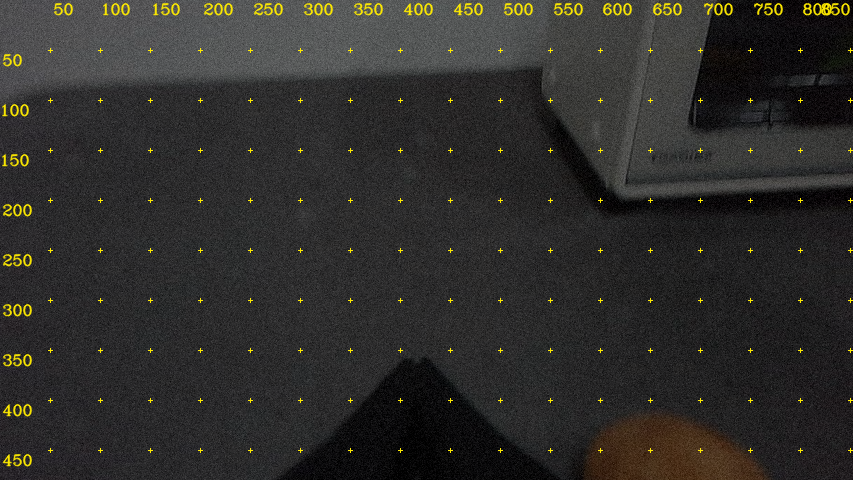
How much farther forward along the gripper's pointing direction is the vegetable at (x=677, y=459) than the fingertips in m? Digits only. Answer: 0.070
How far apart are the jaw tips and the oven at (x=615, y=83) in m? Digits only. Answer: 0.346
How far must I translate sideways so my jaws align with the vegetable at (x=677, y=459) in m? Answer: right by 0.086
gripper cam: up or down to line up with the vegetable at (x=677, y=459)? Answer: down
